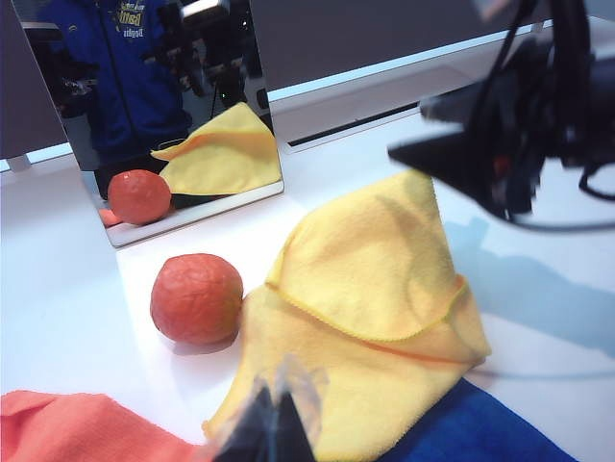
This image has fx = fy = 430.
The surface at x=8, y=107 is 0.081 metres above the work surface.
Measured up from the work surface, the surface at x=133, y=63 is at 0.158 metres.
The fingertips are 0.219 metres off the work surface.
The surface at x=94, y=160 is 0.085 metres above the work surface.
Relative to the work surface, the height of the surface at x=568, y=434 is 0.000 metres.
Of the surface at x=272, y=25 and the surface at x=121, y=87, the surface at x=121, y=87 is higher.
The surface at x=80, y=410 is 0.055 metres above the work surface.
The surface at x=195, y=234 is 0.000 metres above the work surface.
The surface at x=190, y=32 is 0.175 metres above the work surface.
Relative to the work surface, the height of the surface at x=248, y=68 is 0.135 metres.
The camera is 0.310 metres above the work surface.
